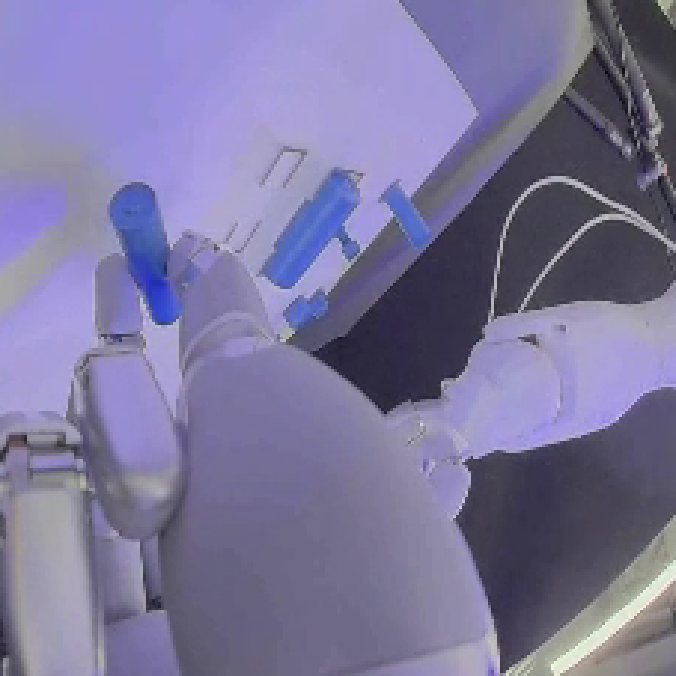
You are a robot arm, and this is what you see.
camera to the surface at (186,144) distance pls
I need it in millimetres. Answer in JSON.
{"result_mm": 132}

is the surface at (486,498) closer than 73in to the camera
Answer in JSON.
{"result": true}

